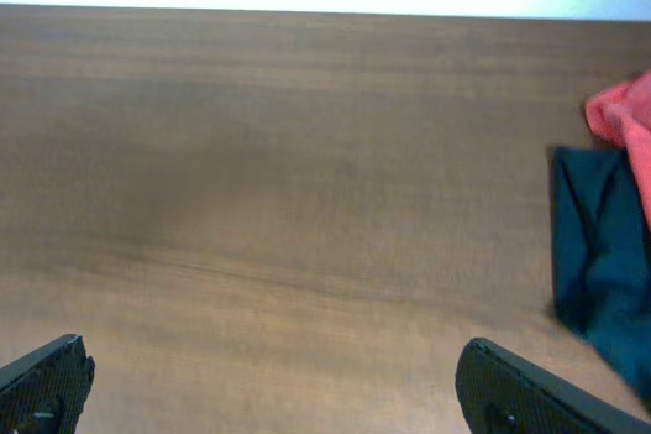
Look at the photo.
[request] I need the approach-axis distance from the fingertips to the navy cloth at pixel (613, 306). (in m) Tell me briefly.
[reply] I'd say 0.203 meters.
[request] how much do we shift the wrist sideways to center the fingers on the navy cloth at pixel (613, 306)
(in m) Tell me briefly.
[reply] 0.287 meters right or so.
